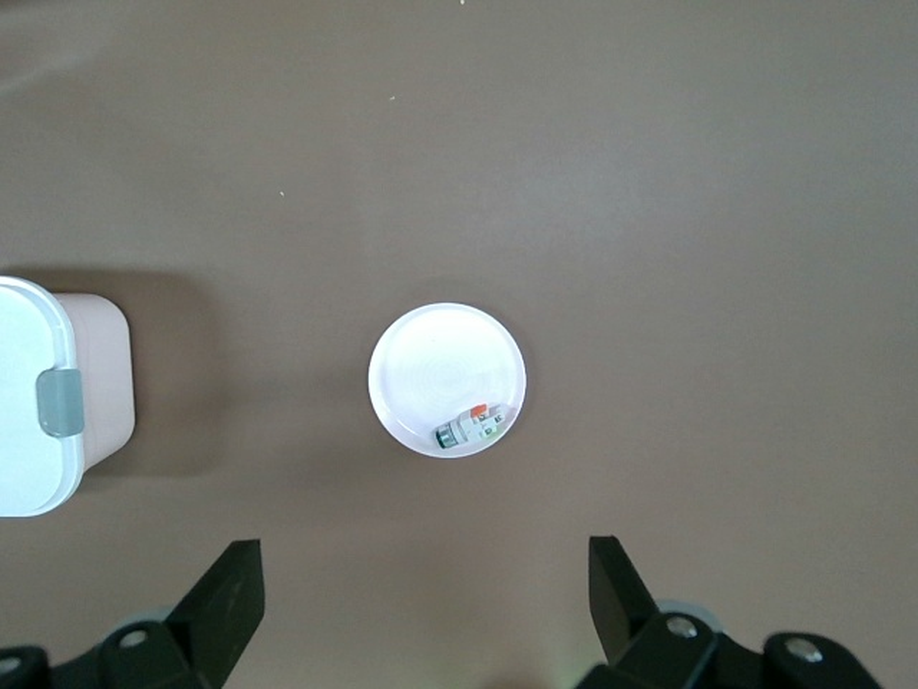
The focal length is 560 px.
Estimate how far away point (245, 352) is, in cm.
67.4
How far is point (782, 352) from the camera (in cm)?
65.1
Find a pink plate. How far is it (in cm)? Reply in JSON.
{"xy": [432, 368], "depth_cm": 66.6}
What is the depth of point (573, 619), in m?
0.706
